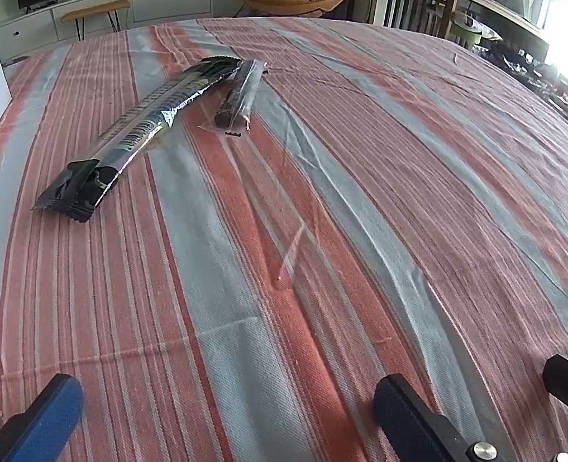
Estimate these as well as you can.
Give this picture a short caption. Two packets on a striped cloth
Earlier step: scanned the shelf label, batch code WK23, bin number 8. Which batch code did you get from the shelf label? WK23
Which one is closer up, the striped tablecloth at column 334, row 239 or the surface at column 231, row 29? The striped tablecloth at column 334, row 239
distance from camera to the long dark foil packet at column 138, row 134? ~0.182m
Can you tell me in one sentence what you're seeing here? Two slim wrapped packets lie near the far left of a table covered with a red, pink and grey striped cloth, with blue-and-black gripper fingertips at the bottom edge.
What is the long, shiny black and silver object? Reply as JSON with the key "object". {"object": "wrapped packet"}
